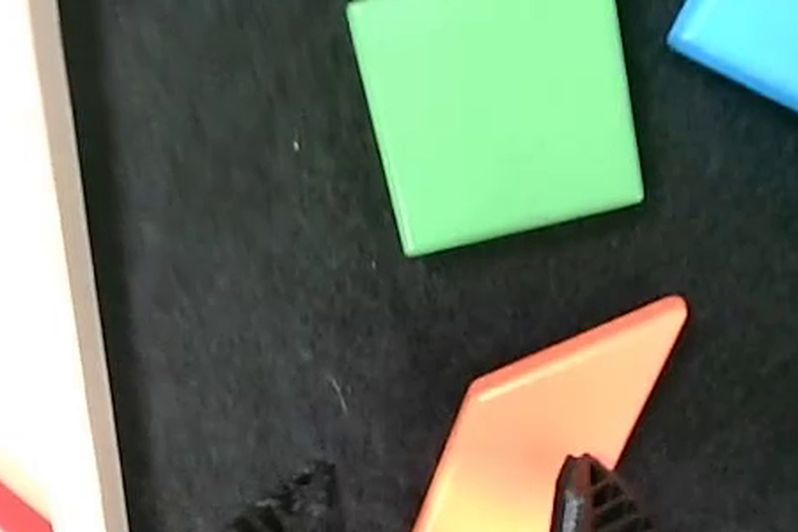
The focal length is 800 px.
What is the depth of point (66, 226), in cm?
12.5
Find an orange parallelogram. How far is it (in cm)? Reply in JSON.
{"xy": [570, 399], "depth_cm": 13.1}
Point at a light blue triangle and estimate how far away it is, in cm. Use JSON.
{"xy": [793, 31], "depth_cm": 10.7}
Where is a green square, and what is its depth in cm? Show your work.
Location: (490, 62)
Endpoints: (375, 128), (624, 68)
Apparent size = sqrt((624 - 375)^2 + (128 - 68)^2) = 256 px
Real size: about 3.5 cm
Depth = focal length * real size / apparent size = 800 * 3.5 / 256 = 10.9 cm
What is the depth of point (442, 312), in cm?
13.0
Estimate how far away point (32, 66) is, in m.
0.117
